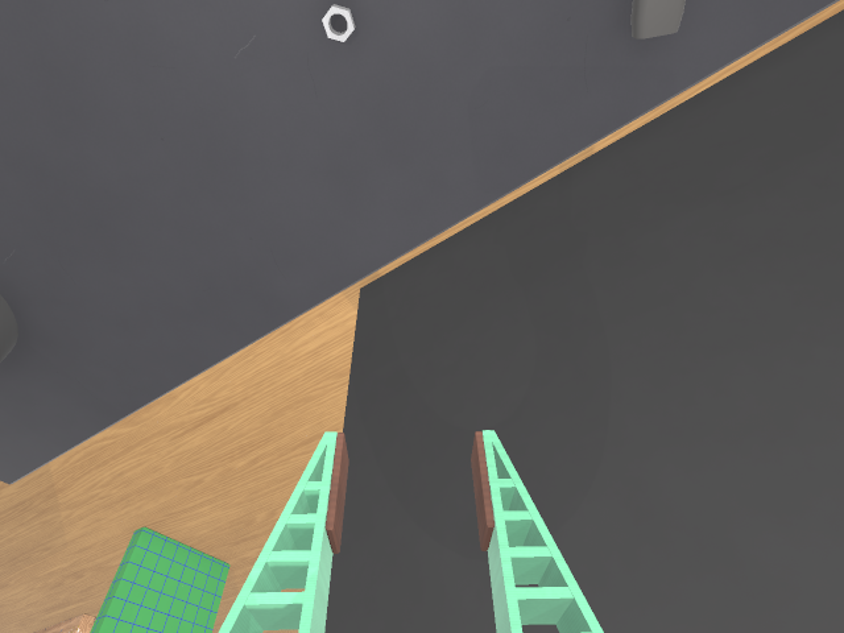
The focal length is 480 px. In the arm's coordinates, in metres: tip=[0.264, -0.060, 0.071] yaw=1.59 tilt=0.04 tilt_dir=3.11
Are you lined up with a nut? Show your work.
Nut: at (329, 27)
Going straight down, the gripper lands at: (408, 202)
Gap right in the image ≈ -0.027 m
Gap up in the image ≈ 0.068 m
Image right, in the arm's axes = (cos(yaw), sin(yaw)) = (cos(1.59), sin(1.59)) = (-0.019, 1.000)
Image up, in the arm's axes = (-sin(yaw), cos(yaw)) = (-1.000, -0.019)
Move = gap right * image right + gap up * image up = -0.027 * (-0.019, 1.000) + 0.068 * (-1.000, -0.019) = (-0.067, -0.028) m
New position = tip + move = (0.264, -0.060) + (-0.067, -0.028) = (0.197, -0.088) m
Length of the move = sqrt((-0.067)^2 + (-0.028)^2) = 0.073 m
Lined up (within 0.02 m)? 0.073 >= 0.02, so no
